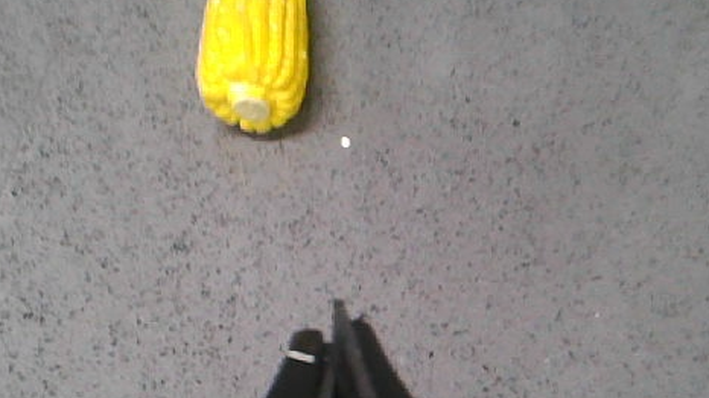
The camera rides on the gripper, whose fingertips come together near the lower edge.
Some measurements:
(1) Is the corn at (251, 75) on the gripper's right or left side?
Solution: left
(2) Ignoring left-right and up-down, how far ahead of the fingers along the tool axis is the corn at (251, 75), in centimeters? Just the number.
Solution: 22.6
